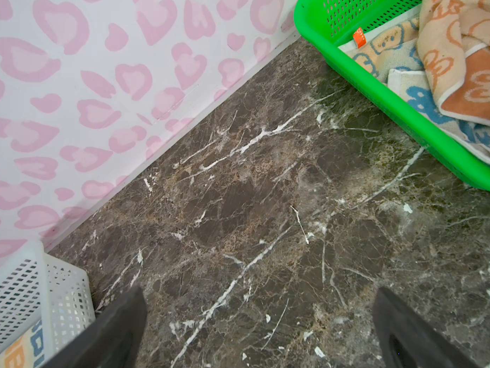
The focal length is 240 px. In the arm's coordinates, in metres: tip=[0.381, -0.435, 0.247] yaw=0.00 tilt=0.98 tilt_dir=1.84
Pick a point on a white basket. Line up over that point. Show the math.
White basket: pixel (56, 281)
Going straight down, the gripper lands at: (325, 295)
Error right in the picture ≈ -0.394 m
Error up in the picture ≈ 0.020 m
Picture right, in the arm's axes = (cos(yaw), sin(yaw)) = (cos(0.00), sin(0.00)) = (1.000, 0.000)
Picture up, in the arm's axes = (-sin(yaw), cos(yaw)) = (0.000, 1.000)
Move = error right × picture right + error up × picture up = -0.394 × (1.000, 0.000) + 0.020 × (0.000, 1.000) = (-0.394, 0.020) m
New position = tip + move = (0.381, -0.435) + (-0.394, 0.020) = (-0.013, -0.415) m
Length of the move = √((-0.394)² + 0.020²) = 0.395 m
Lined up already (within 0.02 m)? 0.395 ≥ 0.02, so no
